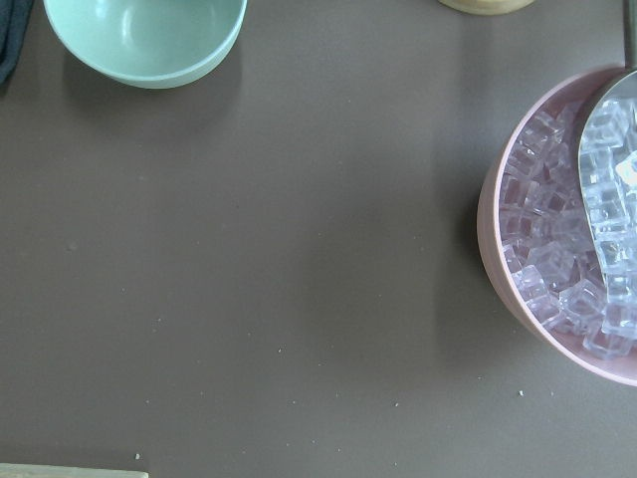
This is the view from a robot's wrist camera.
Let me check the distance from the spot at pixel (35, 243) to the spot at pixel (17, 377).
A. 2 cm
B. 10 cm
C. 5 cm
B
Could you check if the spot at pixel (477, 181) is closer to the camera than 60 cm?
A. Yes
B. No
A
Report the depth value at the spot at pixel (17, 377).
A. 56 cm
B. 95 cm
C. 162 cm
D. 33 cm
D
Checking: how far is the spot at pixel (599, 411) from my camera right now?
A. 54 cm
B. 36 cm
B
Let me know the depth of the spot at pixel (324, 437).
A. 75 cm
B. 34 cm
B
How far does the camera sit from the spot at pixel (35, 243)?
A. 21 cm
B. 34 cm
B
